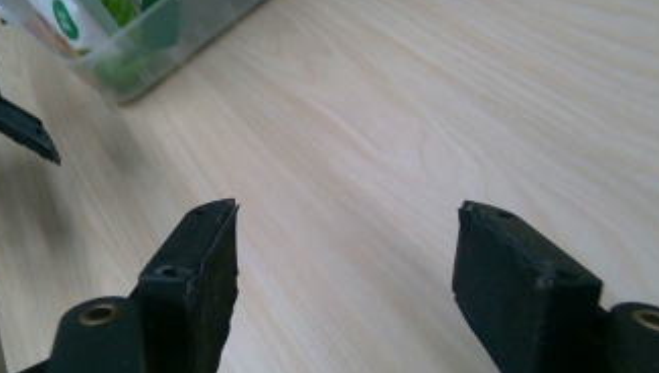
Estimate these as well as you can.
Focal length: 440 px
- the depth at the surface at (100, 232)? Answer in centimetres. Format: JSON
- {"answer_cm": 26.0}
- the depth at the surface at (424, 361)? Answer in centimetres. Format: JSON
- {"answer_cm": 17.5}
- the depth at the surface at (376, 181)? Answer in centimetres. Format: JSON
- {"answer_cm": 22.6}
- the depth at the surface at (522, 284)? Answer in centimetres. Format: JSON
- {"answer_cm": 7.6}
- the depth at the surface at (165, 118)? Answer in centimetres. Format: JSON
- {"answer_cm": 29.7}
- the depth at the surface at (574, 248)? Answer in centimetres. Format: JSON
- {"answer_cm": 18.3}
